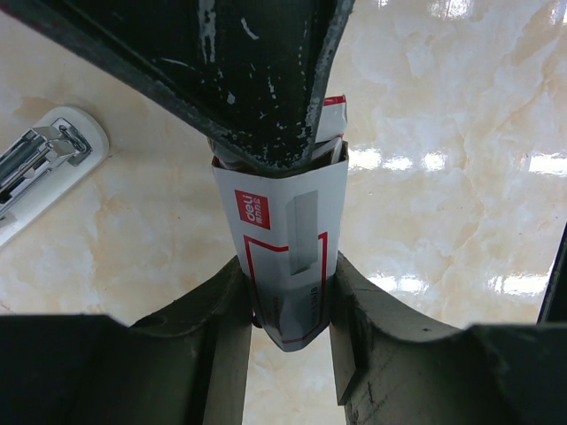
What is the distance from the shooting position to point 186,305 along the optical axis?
0.09 metres

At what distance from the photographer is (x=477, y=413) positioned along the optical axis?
0.109 ft

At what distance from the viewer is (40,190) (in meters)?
0.17

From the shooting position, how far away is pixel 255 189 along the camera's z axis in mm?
84

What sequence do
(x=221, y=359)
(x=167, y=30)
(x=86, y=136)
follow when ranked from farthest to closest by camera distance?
1. (x=86, y=136)
2. (x=221, y=359)
3. (x=167, y=30)

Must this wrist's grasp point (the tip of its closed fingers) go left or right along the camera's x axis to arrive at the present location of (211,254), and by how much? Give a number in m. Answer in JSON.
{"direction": "left", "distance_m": 0.043}

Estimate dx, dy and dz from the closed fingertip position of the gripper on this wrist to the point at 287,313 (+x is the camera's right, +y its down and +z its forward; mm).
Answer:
(-1, 12, -41)

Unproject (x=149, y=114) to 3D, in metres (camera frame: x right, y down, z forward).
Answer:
(-0.067, -0.047, 0.165)

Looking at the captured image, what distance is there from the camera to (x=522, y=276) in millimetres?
201

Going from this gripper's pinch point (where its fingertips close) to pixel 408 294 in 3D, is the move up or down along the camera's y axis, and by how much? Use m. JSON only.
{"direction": "down", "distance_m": 0.028}

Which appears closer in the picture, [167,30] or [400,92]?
[167,30]

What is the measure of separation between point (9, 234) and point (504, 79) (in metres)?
0.26

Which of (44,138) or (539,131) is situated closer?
(44,138)

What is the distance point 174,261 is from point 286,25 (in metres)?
0.15

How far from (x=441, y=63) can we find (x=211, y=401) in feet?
0.56

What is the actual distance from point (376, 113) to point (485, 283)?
4.73 inches

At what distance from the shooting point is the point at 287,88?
67mm

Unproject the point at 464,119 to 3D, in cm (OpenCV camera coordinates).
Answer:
(8.9, -4.7, 17.3)

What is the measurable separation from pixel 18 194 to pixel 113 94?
0.198ft

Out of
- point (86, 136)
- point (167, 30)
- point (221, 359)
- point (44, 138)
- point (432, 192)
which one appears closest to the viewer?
point (167, 30)

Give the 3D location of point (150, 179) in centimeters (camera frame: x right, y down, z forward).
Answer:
(-7.0, -1.7, 17.4)

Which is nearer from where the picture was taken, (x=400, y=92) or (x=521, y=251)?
(x=400, y=92)

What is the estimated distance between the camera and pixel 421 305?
204mm

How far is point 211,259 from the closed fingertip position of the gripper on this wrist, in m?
0.06

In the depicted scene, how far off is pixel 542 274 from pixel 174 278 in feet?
0.70

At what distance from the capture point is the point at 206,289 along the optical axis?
98 mm

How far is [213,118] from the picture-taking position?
6.5 centimetres
